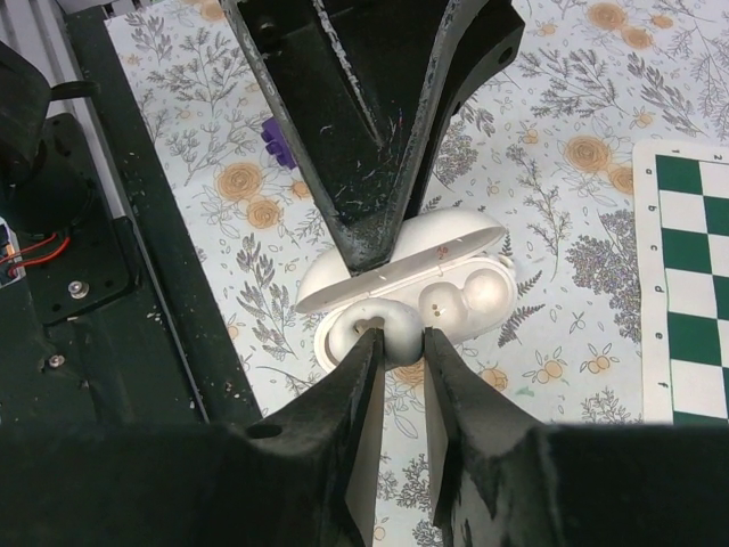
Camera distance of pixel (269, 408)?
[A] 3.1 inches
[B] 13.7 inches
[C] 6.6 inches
B
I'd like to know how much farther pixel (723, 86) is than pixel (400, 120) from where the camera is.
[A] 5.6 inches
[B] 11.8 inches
B
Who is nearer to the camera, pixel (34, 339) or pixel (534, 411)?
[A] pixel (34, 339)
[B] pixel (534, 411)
B
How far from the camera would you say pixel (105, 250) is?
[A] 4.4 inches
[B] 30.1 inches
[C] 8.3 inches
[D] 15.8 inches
D
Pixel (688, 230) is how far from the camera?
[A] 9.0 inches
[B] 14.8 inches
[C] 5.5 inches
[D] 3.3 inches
B
